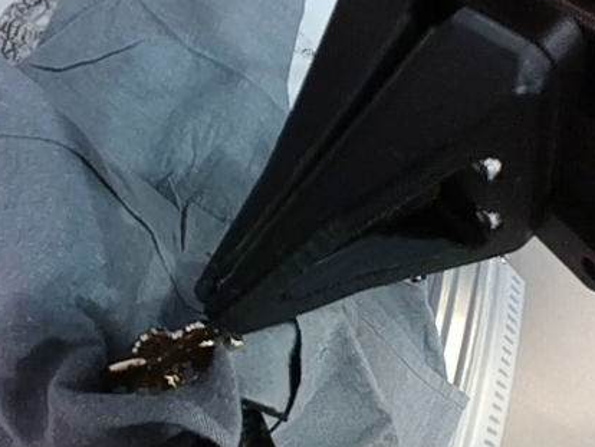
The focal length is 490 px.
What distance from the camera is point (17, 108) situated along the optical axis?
0.400ft

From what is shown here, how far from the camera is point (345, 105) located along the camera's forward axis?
3.44 inches

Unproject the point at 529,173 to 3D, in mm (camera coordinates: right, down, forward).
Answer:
(45, -9, 87)

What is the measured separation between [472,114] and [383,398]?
0.819ft

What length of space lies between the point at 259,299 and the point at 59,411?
49 millimetres

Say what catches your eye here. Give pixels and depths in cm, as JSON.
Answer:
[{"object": "brooch", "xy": [171, 354], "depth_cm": 10.4}]

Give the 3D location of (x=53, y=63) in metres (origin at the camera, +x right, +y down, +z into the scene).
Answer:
(-0.126, -0.082, 0.224)

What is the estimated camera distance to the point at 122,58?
0.819 feet

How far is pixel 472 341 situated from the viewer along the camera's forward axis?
392 millimetres

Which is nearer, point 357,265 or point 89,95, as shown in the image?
point 357,265

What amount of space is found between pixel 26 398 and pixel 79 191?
5.4 cm

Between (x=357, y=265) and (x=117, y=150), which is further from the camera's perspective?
(x=117, y=150)

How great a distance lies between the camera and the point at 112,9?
0.255 m

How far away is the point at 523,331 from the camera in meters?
0.449

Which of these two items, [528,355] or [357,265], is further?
[528,355]

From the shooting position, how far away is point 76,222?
11.3 centimetres

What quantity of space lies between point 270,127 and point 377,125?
0.710 ft

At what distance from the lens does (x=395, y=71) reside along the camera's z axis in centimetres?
8.7
